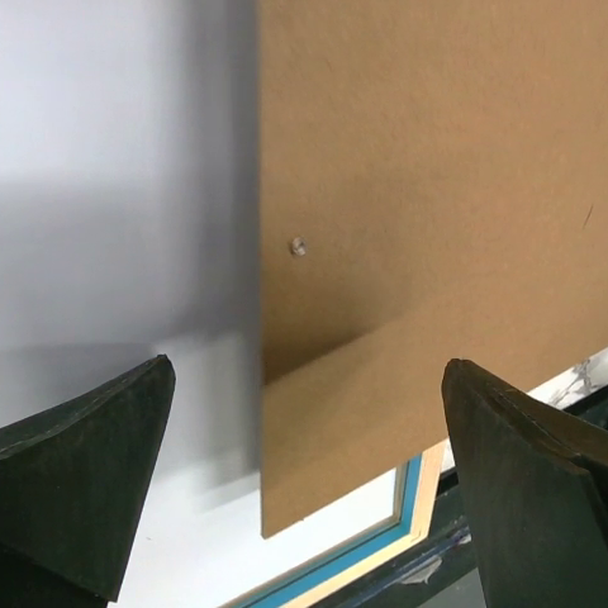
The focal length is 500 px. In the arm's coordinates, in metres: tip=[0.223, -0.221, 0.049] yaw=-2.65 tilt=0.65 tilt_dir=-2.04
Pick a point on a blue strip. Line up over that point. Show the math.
Blue strip: at (374, 541)
Going straight down, the gripper lands at: (293, 355)
Error right in the image ≈ 0.051 m
Error up in the image ≈ -0.151 m
Image right, in the arm's axes = (cos(yaw), sin(yaw)) = (cos(-2.65), sin(-2.65)) = (-0.882, -0.472)
Image up, in the arm's axes = (-sin(yaw), cos(yaw)) = (0.472, -0.882)
Move = error right × image right + error up × image up = 0.051 × (-0.882, -0.472) + (-0.151) × (0.472, -0.882) = (-0.116, 0.109) m
Target = tip + move = (0.223, -0.221) + (-0.116, 0.109) = (0.107, -0.112) m
Length of the move = √((-0.116)² + 0.109²) = 0.159 m
Lined up to begin with (within 0.02 m)? 0.159 ≥ 0.02, so no
